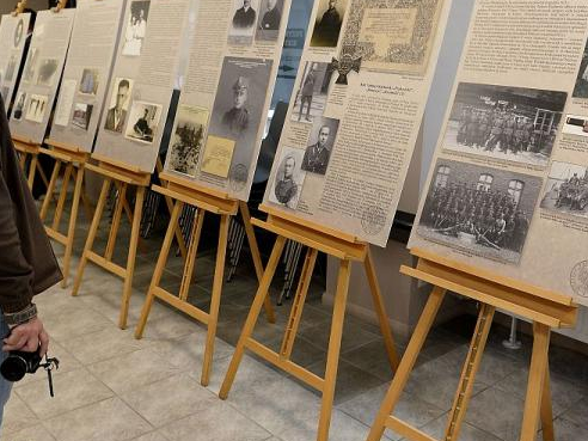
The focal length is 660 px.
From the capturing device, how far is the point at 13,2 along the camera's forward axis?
7971mm

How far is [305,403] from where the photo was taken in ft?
9.11

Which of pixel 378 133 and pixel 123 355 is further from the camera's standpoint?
pixel 123 355

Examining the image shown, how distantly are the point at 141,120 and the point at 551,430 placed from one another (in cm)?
244

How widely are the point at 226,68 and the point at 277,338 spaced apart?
1400 mm

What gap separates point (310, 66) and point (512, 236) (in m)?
1.07

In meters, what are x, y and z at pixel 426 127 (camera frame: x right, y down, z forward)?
(0.65, -0.46, 3.23)

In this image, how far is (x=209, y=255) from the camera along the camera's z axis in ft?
15.7

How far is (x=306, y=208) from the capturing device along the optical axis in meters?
2.47

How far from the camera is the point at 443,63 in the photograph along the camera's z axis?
10.5 ft

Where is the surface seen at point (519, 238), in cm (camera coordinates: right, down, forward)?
(65, 5, 188)

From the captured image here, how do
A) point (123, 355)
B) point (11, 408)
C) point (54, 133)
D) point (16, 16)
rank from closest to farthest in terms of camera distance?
point (11, 408) < point (123, 355) < point (54, 133) < point (16, 16)

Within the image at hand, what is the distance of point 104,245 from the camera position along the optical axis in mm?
4990

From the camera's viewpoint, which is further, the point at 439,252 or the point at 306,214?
the point at 306,214

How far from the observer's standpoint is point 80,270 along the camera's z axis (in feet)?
13.1

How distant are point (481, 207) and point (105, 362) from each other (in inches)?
78.7

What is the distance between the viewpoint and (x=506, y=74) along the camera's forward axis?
1.95m

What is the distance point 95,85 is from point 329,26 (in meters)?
2.00

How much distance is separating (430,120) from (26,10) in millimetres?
4189

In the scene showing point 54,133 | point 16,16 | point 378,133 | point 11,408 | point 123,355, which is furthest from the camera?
point 16,16

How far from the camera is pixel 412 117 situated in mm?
2198

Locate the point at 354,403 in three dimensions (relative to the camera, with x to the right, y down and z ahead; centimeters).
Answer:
(26, 78, 279)

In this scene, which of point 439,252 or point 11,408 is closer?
point 439,252
